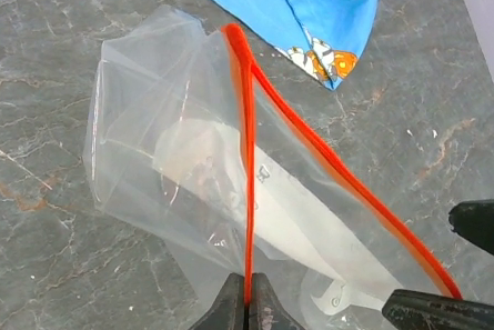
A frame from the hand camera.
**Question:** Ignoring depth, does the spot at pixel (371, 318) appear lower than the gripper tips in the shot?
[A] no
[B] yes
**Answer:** B

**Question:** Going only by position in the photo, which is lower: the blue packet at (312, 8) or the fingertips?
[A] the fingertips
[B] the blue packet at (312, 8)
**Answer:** A

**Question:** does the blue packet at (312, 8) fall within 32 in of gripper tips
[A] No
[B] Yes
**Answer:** B

